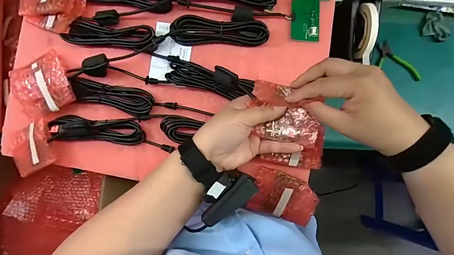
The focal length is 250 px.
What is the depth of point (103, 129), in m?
0.360
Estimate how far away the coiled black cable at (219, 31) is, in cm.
38.4
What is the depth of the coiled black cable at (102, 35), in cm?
38.8
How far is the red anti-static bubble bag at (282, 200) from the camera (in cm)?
38.3
